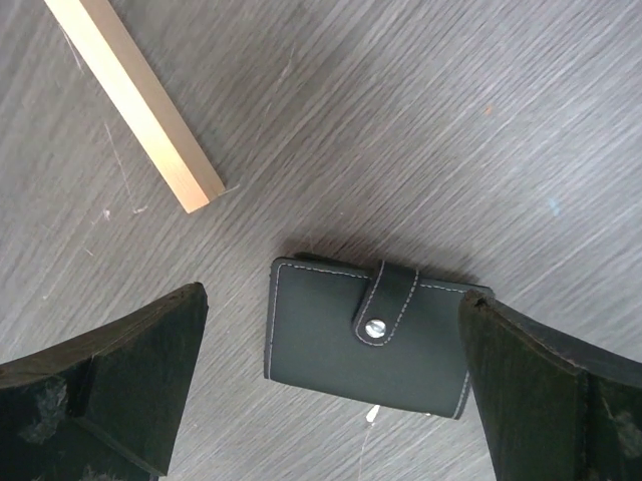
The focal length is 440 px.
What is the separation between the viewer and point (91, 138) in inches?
8.16

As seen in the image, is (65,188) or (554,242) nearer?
(554,242)

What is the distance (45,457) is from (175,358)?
0.178 feet

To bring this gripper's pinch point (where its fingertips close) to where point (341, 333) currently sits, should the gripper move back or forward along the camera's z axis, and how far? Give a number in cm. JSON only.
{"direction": "forward", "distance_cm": 6.1}

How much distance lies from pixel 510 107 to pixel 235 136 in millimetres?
120

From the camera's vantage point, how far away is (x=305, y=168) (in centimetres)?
20.0

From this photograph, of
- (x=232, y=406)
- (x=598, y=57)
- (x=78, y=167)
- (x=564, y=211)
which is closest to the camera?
(x=598, y=57)

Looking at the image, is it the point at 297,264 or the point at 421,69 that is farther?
the point at 297,264

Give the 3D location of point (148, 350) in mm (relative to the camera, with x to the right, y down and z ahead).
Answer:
(-42, 27, 108)

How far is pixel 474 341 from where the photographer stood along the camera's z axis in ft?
0.424

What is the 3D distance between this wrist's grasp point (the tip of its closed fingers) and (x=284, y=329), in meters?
0.071

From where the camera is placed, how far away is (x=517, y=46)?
0.562ft

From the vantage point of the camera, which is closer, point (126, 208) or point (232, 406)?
point (126, 208)

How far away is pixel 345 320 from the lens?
20.7 centimetres

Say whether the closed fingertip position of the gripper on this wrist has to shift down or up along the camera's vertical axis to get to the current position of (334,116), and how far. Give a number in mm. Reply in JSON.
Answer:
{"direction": "up", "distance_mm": 74}

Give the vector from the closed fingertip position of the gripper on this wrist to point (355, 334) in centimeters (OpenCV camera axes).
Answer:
(1.3, 2.5, 5.6)

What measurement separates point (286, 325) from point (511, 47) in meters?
0.157

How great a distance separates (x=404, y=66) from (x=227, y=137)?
0.275 feet

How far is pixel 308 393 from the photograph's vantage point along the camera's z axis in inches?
9.77

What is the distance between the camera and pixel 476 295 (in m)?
0.133

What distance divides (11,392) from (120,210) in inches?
6.66

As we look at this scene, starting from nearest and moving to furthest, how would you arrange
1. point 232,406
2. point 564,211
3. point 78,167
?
point 564,211 → point 78,167 → point 232,406

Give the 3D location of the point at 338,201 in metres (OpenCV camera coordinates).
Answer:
(0.008, -0.018, 0.204)

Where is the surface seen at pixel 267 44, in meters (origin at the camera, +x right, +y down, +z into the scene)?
(-0.022, -0.082, 0.183)

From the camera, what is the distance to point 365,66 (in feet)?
0.594

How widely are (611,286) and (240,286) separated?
0.184 metres

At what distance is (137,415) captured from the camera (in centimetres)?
10.2
